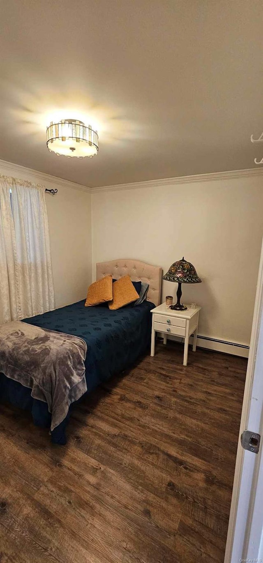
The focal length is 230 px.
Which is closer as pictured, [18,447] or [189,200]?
[18,447]

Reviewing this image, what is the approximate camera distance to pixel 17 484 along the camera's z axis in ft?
4.64

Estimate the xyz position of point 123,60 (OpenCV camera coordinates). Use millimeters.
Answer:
(-38, -1053, 1105)

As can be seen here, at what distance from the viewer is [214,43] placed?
100cm

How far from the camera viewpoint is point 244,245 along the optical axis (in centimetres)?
282

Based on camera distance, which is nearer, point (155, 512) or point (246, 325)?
point (155, 512)

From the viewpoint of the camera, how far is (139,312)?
296 cm

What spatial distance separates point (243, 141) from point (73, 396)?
8.13 ft

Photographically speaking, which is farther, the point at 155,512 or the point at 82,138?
the point at 82,138

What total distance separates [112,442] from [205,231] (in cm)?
254

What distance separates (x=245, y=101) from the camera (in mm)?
1386

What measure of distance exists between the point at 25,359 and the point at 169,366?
5.51 feet

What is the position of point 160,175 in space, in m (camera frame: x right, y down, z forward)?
(0.38, -1.39, 3.05)

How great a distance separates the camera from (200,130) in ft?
5.78

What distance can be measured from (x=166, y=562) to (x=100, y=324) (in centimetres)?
171

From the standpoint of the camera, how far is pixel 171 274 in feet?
9.29

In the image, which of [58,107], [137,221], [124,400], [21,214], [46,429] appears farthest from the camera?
[137,221]

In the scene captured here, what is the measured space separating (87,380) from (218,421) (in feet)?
3.80

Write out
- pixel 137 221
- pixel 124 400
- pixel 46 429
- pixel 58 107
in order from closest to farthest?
pixel 58 107, pixel 46 429, pixel 124 400, pixel 137 221

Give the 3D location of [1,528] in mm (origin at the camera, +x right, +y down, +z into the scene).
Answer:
(-672, 1276, 1197)

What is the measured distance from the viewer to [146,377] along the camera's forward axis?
2572mm

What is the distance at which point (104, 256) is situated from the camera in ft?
12.9

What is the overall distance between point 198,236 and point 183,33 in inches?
90.4
